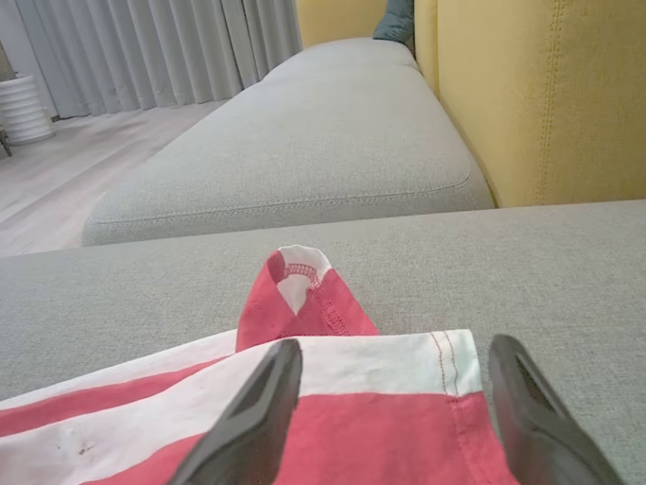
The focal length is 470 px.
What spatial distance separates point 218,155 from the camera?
2.380 feet

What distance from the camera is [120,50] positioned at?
3.796 m

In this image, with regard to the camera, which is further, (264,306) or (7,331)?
(7,331)

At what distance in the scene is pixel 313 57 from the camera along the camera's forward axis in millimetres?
1940

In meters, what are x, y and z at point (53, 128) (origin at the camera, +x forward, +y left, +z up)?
(3.467, 1.769, 0.736)

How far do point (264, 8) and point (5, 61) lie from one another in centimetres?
169.4

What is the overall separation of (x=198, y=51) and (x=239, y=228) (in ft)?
11.487

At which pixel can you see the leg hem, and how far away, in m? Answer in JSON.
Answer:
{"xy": [388, 361], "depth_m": 0.186}

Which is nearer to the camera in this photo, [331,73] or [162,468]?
[162,468]

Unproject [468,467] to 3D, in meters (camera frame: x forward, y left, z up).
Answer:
(0.149, -0.051, -0.079)

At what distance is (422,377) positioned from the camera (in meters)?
0.179

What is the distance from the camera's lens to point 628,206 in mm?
376

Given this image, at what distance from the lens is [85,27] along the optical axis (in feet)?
12.309

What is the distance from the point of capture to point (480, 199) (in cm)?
59.8

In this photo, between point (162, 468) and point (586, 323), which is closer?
point (162, 468)

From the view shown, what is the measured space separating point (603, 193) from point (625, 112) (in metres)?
0.084

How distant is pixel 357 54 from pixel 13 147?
2502mm

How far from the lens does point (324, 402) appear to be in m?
0.169
